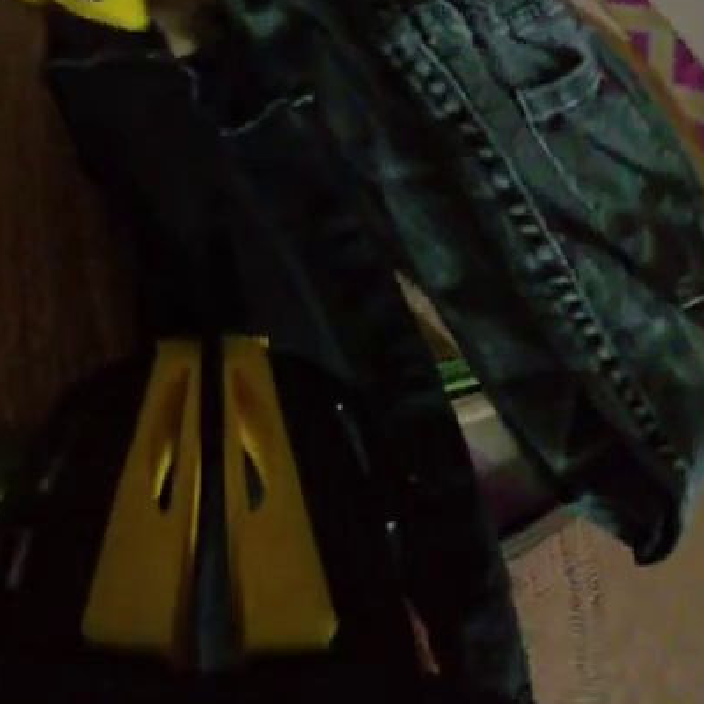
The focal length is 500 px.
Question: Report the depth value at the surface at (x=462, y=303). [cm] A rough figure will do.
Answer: 36 cm

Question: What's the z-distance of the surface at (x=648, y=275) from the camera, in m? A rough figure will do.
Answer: 0.35 m

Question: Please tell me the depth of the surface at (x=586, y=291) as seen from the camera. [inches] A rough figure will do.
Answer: 13 in

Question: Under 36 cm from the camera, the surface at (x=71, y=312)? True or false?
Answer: true

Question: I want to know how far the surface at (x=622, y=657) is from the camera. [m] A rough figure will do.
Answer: 0.45 m

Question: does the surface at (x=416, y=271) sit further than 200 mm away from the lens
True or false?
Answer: true

